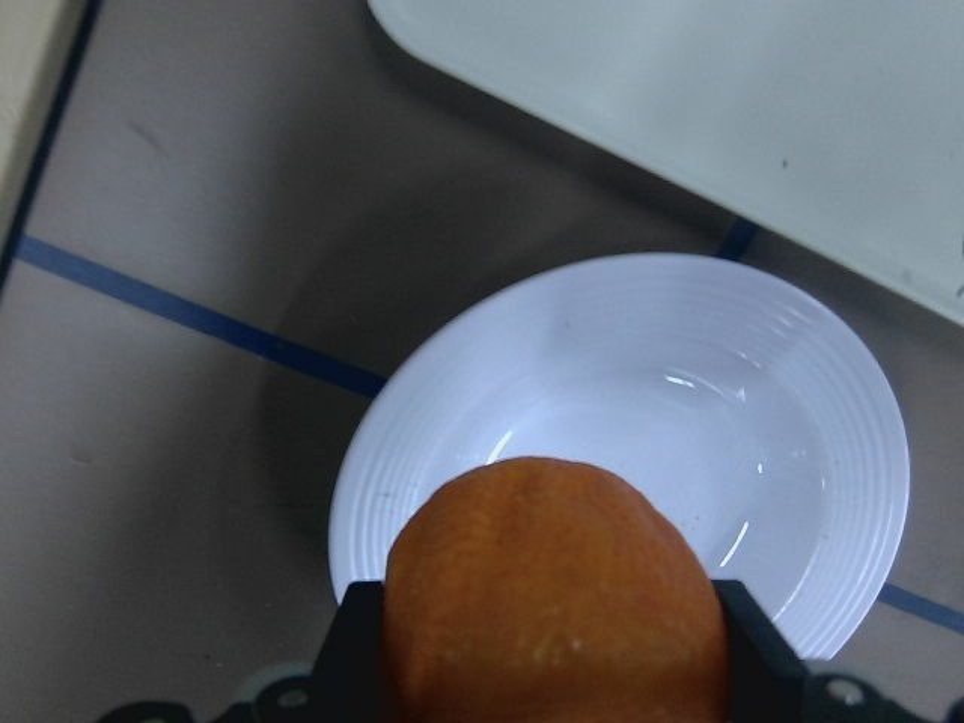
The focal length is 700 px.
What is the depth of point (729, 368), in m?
0.256
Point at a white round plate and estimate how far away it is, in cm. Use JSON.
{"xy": [690, 375], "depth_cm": 25.8}
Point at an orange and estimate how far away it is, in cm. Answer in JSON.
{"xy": [547, 598], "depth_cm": 12.2}
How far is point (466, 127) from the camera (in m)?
0.228
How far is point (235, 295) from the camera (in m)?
0.235
